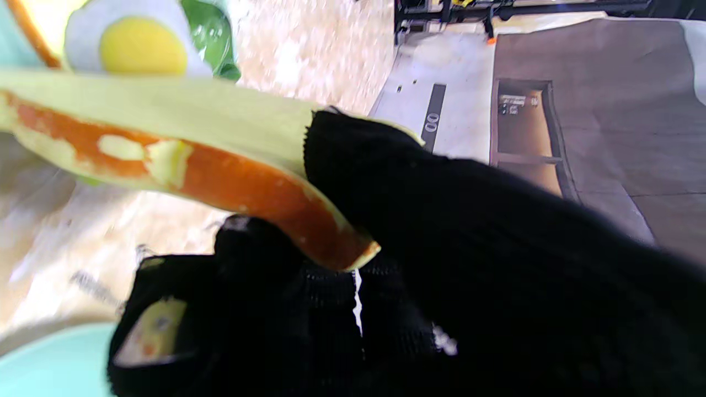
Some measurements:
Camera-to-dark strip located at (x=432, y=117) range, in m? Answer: I'd estimate 0.762 m.
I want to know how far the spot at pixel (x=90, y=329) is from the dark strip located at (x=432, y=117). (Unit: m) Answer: My estimate is 0.750 m.
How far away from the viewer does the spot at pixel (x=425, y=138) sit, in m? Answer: Roughly 0.720 m from the viewpoint.
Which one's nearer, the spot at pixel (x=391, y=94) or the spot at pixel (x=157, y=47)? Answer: It looks like the spot at pixel (x=157, y=47) is nearer.
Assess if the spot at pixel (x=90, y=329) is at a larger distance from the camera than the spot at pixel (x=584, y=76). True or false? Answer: False
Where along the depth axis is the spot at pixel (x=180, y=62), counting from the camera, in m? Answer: 0.188 m or so.
